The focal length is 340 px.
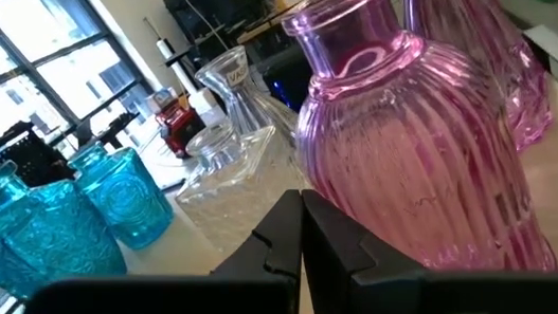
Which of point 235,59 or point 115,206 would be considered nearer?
point 235,59

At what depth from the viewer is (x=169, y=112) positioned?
12.757 feet

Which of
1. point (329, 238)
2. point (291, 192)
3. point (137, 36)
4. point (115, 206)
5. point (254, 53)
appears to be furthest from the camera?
point (137, 36)

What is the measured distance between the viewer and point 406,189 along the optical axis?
0.316 feet

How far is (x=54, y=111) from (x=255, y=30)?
2.321 m

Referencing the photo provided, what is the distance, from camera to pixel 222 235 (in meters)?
0.192

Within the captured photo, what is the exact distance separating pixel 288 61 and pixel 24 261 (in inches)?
105.30

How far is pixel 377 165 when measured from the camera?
0.096 meters

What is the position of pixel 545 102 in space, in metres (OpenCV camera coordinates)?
(0.136, -0.028, 0.177)

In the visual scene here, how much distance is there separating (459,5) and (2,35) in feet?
13.898

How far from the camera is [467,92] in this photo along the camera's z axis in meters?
0.088

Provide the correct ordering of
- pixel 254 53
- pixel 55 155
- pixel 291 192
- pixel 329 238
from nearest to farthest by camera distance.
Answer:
pixel 329 238, pixel 291 192, pixel 55 155, pixel 254 53

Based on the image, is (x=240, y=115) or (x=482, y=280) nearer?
(x=482, y=280)

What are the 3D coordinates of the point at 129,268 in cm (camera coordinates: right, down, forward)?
(-12.9, 9.6, 29.5)

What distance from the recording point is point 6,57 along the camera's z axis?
319.0cm

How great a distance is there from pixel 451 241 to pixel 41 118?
4.041 metres

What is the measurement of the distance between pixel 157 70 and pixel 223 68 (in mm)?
4653

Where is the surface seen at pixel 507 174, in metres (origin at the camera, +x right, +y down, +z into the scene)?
(0.064, 0.005, 0.098)

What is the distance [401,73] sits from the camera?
9.1 cm

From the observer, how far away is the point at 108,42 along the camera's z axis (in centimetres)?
420.1

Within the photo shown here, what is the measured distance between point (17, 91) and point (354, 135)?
408.3 centimetres

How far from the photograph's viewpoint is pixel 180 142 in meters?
3.561

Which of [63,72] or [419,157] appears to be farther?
[63,72]
